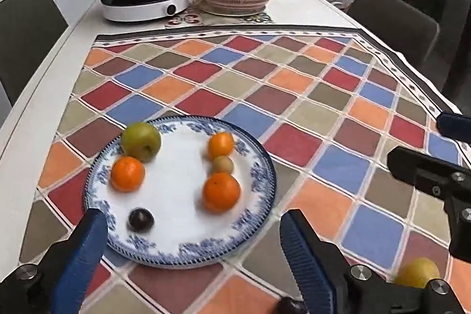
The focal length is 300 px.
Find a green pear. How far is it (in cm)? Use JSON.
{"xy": [140, 141], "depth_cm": 33.6}
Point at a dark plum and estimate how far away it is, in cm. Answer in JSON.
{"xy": [140, 220], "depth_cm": 27.6}
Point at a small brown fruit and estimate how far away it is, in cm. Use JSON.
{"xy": [222, 165], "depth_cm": 32.8}
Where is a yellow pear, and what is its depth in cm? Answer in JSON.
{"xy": [417, 273], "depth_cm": 18.9}
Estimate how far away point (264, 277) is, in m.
0.249
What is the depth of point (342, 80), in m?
0.500
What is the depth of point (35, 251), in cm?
27.0
